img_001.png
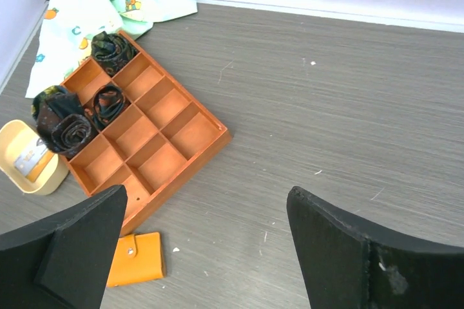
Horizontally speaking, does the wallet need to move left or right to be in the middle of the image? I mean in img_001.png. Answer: right
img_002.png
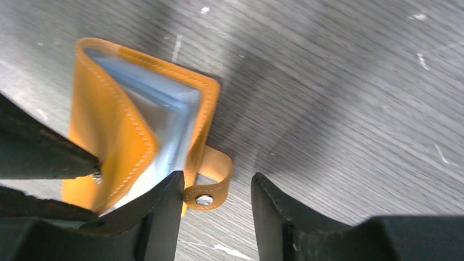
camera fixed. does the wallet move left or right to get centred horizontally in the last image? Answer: right
